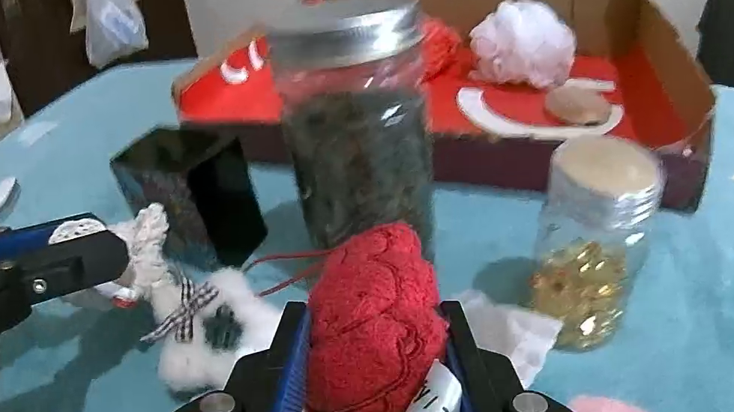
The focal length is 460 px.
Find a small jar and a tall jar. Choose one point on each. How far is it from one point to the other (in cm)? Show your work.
Small jar: at (604, 181), depth: about 13.6 cm
Tall jar: at (346, 59), depth: about 14.0 cm
Gap in the image plane: about 9.1 cm
Depth gap = 14.0 - 13.6 = 0.4 cm
Distance = sqrt(gap in the image plane^2 + depth gap^2) = sqrt(9.1^2 + 0.4^2) = 9.1 cm
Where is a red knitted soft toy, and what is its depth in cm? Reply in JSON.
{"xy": [379, 333], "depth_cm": 10.2}
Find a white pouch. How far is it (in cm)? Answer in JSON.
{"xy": [117, 32], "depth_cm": 120.9}
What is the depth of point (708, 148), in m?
0.192
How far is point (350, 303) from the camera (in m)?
0.109
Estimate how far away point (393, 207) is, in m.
0.177
